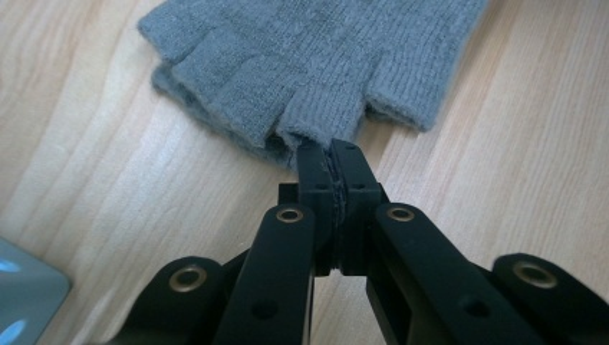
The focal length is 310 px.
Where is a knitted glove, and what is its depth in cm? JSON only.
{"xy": [276, 69], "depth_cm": 13.0}
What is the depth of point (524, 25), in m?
0.161
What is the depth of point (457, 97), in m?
0.148
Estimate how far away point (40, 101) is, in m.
0.129
